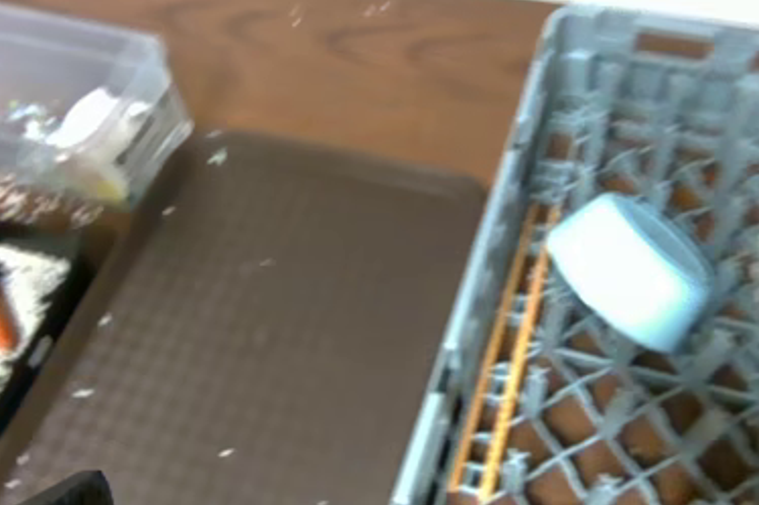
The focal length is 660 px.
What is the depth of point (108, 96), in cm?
62.1
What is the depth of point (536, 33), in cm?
66.9
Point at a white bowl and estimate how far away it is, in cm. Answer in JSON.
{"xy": [632, 266], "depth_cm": 40.0}
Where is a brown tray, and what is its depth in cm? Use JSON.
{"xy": [236, 396], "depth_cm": 49.5}
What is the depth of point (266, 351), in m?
0.511
